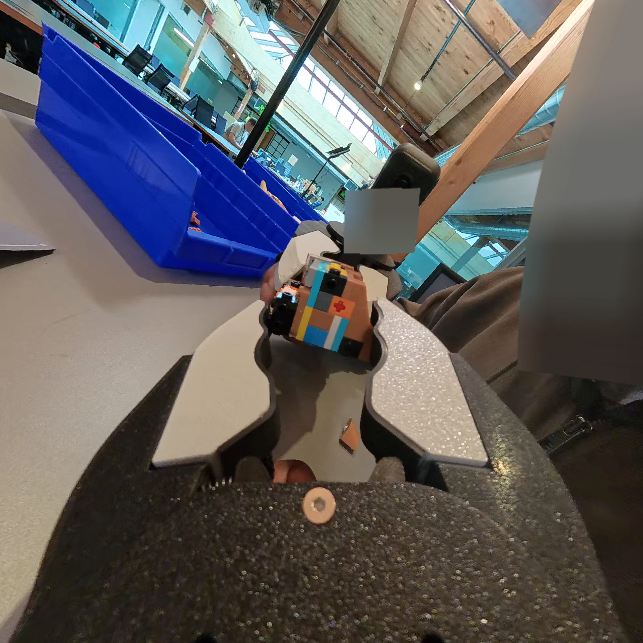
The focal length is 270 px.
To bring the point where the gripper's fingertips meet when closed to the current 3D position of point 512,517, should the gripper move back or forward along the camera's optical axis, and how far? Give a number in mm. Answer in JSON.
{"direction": "back", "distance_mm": 93}

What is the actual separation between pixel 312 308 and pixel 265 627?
0.090 meters

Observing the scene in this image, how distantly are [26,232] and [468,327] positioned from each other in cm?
44.2

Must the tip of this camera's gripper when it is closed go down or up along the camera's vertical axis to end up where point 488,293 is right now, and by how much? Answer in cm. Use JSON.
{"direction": "up", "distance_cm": 2.8}

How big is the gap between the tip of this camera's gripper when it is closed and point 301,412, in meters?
0.135

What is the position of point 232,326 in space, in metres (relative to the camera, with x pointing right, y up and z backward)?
(-0.035, -0.002, -0.105)

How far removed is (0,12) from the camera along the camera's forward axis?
1171mm

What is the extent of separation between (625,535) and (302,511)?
233mm

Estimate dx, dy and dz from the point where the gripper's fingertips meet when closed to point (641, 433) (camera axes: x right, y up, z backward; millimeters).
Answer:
(216, -85, -37)

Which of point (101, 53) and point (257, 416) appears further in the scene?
point (101, 53)

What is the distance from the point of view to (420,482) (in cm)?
6.6

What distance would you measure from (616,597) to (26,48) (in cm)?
252.0

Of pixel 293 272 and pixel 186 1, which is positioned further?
pixel 186 1

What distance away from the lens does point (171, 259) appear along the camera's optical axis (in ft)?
0.874

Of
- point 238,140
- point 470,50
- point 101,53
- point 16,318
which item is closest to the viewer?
point 16,318

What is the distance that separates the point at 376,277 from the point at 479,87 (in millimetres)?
4500

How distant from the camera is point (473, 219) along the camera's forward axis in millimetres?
4708

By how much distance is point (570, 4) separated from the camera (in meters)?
1.773

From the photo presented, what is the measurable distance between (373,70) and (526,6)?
4264 millimetres

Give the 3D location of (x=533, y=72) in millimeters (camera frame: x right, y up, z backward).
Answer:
(1085, 1273, -1377)

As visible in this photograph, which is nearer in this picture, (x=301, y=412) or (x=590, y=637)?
(x=590, y=637)

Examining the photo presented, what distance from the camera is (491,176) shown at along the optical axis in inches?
162.00

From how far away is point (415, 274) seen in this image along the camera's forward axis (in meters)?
4.939

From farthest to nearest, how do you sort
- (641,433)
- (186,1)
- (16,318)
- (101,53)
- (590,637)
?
(186,1)
(101,53)
(641,433)
(16,318)
(590,637)

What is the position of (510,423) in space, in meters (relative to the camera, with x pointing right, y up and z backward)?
(0.048, -0.026, -0.069)

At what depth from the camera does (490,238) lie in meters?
4.676

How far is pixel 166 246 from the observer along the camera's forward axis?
10.00 inches
